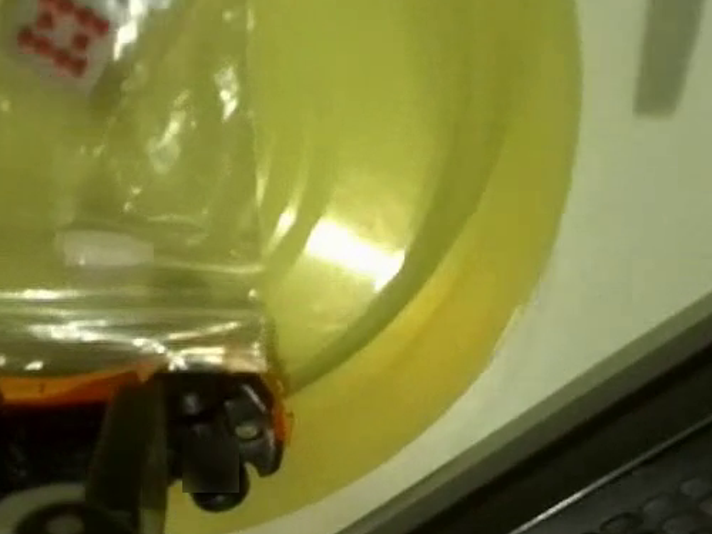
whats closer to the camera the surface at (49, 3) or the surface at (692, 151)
the surface at (49, 3)
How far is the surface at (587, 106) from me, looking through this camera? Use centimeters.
18.8cm
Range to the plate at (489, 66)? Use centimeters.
18.0cm
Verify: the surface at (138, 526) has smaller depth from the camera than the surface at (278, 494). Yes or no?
yes
